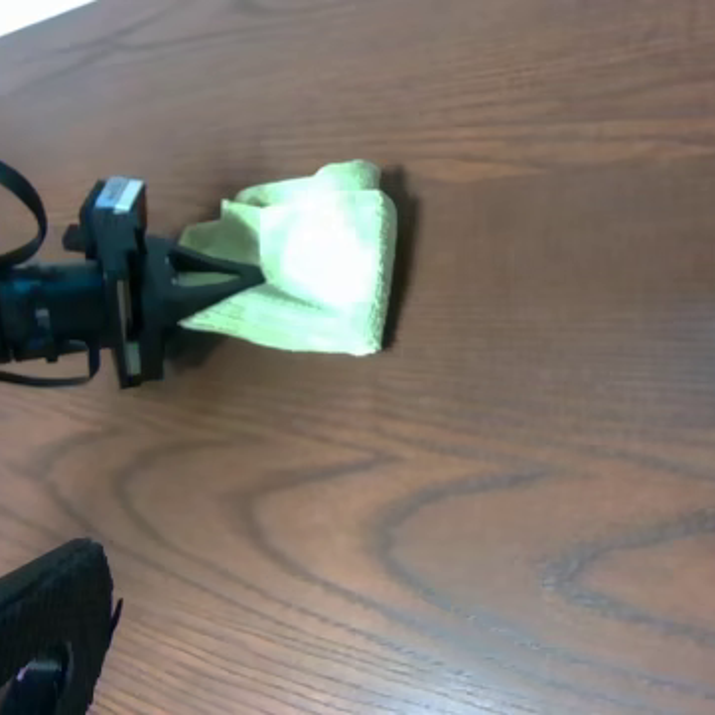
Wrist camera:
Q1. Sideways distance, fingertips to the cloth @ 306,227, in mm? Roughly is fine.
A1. 69 mm to the left

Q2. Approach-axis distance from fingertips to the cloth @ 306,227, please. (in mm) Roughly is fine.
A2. 325 mm

